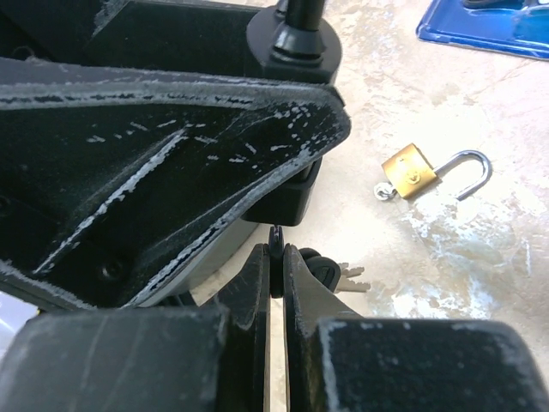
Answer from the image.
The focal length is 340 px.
- Please identify which of the small brass padlock @ (x=412, y=172) and the key @ (x=275, y=239) is nearest the camera. Answer in a sentence.
- Out of the small brass padlock @ (x=412, y=172) and the key @ (x=275, y=239), closest to the camera is the key.
- Please identify which of pixel (x=4, y=223) and pixel (x=211, y=41) is nearest the camera. Answer in a sentence.
- Out of pixel (x=4, y=223) and pixel (x=211, y=41), closest to the camera is pixel (x=4, y=223).
- Please identify which of pixel (x=106, y=203) and pixel (x=190, y=44) is nearest the camera. Answer in a sentence.
- Out of pixel (x=106, y=203) and pixel (x=190, y=44), closest to the camera is pixel (x=106, y=203).
- What's the range from the camera to pixel (x=113, y=172) (centimetres)? Answer in a sentence.
- Pixel (x=113, y=172) sits 7.6 cm from the camera.
- I'd like the distance from the camera to pixel (x=238, y=128). (in centimetres) Answer in a sentence.
- The range from the camera to pixel (x=238, y=128) is 7.2 cm.
- Does pixel (x=57, y=172) lie beyond 20 cm of the camera? (Y/N)
- N
